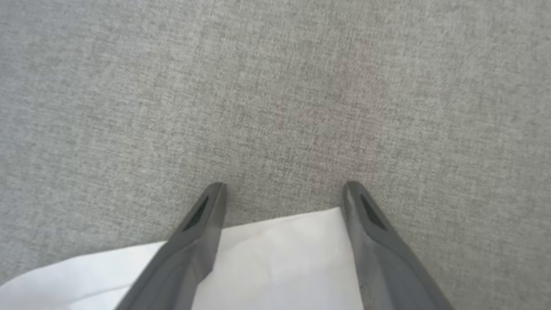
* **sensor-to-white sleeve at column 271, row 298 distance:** 93 millimetres.
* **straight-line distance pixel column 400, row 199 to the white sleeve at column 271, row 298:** 52 millimetres.
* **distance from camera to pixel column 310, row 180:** 95 millimetres.
